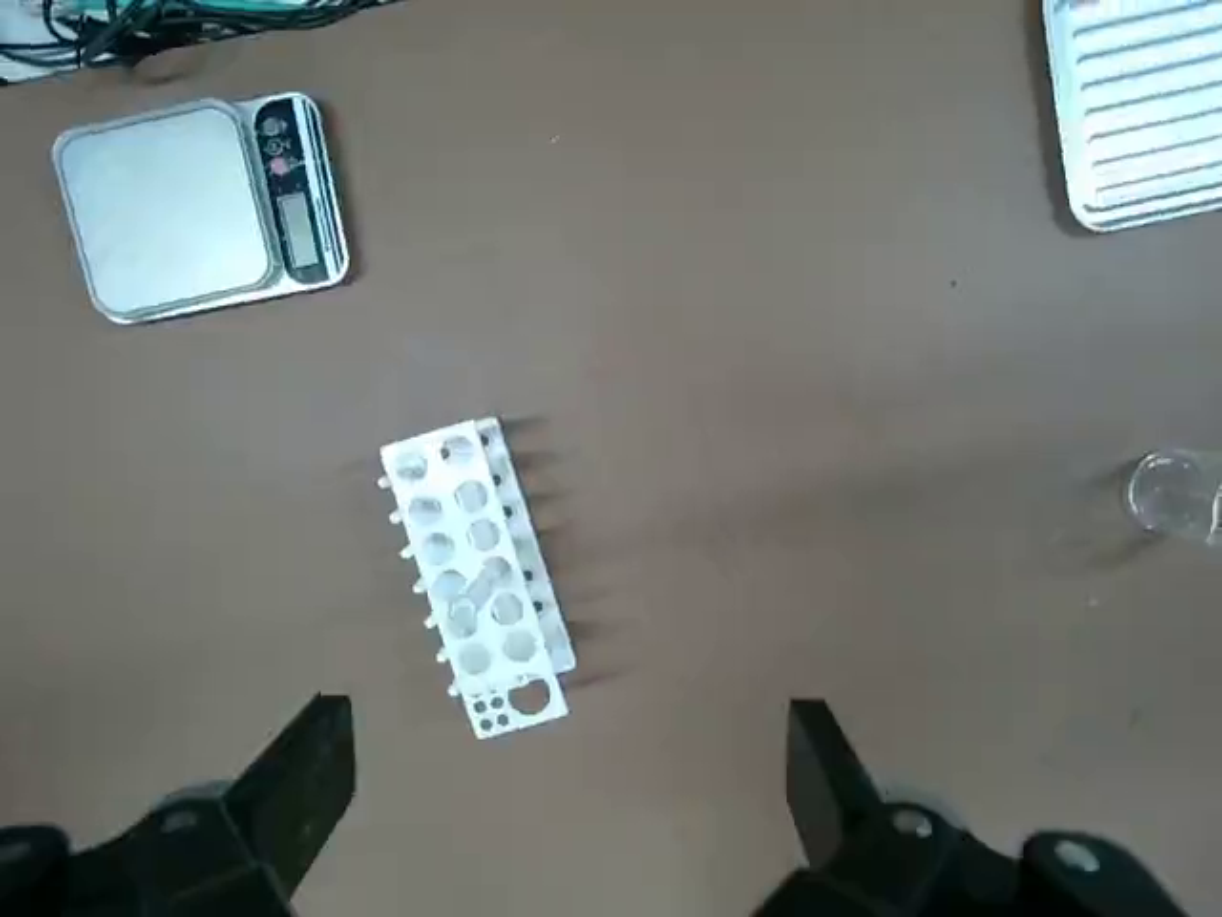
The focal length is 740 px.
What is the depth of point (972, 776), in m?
0.631
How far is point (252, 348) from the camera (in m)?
0.603
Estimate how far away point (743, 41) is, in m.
0.571
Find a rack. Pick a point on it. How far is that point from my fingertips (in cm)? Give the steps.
Where the fingertips would meet: pixel (575, 709), depth ≈ 15.6 cm
Rack: pixel (474, 572), depth ≈ 52.5 cm
Ahead = object depth − fingertip depth = 52.5 − 15.6 = 36.9 cm
Right of the fingertips ≈ -9.1 cm
Down from the fingertips ≈ 2.2 cm
Straight-line distance = √(ahead² + right² + down²) = √(36.9² + (-9.1)² + 2.2²) = 38.1 cm
